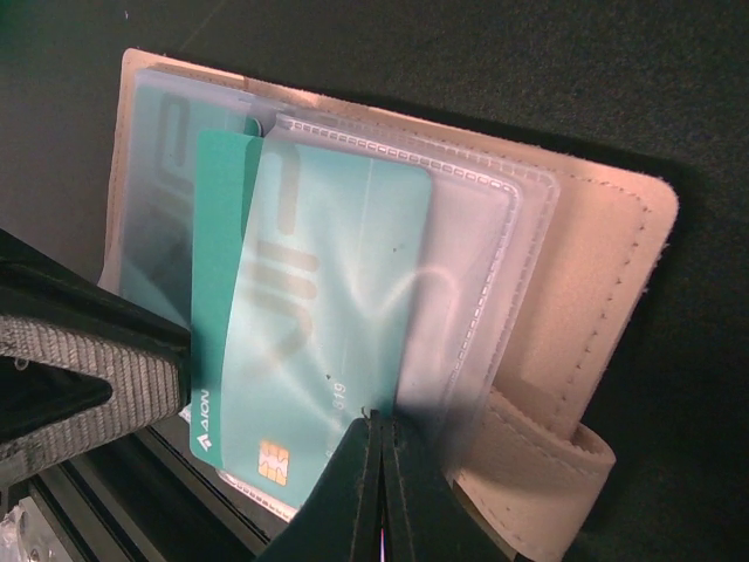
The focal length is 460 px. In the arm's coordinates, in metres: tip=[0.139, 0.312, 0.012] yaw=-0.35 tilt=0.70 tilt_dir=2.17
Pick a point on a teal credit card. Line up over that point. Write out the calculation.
Teal credit card: pixel (310, 233)
Going straight down, the gripper lands at: (402, 430)
Error right in the image ≈ -0.014 m
Error up in the image ≈ 0.043 m
Image right, in the arm's axes = (cos(yaw), sin(yaw)) = (cos(-0.35), sin(-0.35)) = (0.939, -0.343)
Image up, in the arm's axes = (-sin(yaw), cos(yaw)) = (0.343, 0.939)
Move = error right × image right + error up × image up = -0.014 × (0.939, -0.343) + 0.043 × (0.343, 0.939) = (0.002, 0.045) m
New position = tip + move = (0.139, 0.312) + (0.002, 0.045) = (0.141, 0.357) m
Distance to move = √(0.002² + 0.045²) = 0.045 m
Already lined up (within 0.02 m)? 0.045 ≥ 0.02, so no
